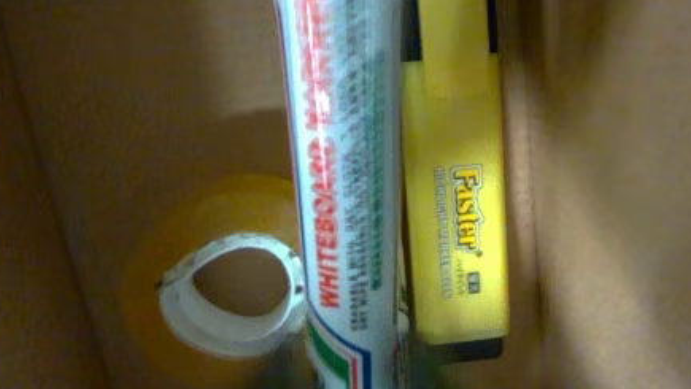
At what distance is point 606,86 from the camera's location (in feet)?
0.32

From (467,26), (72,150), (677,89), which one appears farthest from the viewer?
(72,150)

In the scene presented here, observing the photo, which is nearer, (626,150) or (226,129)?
(626,150)

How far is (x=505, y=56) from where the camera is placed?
132 millimetres

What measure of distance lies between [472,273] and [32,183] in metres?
0.11

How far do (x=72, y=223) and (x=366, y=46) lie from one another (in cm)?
11.1

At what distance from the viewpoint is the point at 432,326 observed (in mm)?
133

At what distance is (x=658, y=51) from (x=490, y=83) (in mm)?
39

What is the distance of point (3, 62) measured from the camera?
0.12 meters

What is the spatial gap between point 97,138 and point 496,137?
0.329 feet

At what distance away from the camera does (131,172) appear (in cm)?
13.6

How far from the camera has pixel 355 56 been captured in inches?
2.39

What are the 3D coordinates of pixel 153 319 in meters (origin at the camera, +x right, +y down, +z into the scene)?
(-0.053, 0.034, 0.143)

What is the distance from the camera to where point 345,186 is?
0.218ft

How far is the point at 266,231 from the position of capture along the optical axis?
0.14 metres

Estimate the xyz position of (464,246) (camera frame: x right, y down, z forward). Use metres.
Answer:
(0.030, 0.013, 0.128)

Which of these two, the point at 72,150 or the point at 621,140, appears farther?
the point at 72,150

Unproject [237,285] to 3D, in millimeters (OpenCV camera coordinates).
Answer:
(-30, 25, 147)

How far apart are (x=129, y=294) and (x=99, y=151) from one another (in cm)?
4.0

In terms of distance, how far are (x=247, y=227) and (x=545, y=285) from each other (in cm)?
8.5

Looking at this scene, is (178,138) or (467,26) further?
(178,138)

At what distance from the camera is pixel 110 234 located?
5.52 inches

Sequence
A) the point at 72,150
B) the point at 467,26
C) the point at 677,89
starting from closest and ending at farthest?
the point at 677,89, the point at 467,26, the point at 72,150
